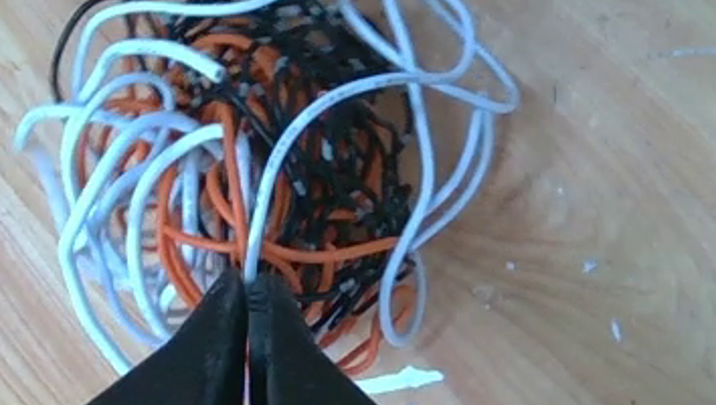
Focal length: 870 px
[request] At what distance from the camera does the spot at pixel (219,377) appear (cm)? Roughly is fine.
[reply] Maybe 10 cm.
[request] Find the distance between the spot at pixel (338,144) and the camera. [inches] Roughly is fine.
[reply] Its depth is about 7 in.
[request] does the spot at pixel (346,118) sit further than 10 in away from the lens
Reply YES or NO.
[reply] NO
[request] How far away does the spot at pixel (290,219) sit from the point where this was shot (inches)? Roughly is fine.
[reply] Close to 6 in.
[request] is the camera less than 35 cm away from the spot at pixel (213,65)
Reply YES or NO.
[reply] YES
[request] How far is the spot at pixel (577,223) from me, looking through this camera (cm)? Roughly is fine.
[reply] Roughly 19 cm from the viewpoint.
